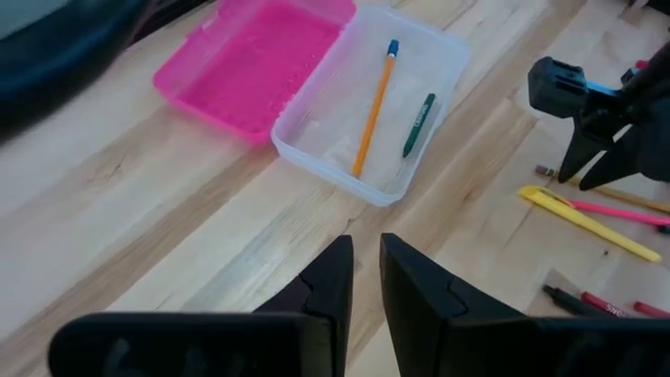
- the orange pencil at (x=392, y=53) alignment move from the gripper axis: right: 5.2 centimeters, up: 7.2 centimeters
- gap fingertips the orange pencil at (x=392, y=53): 33.7 centimeters
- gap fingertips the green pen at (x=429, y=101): 30.0 centimeters
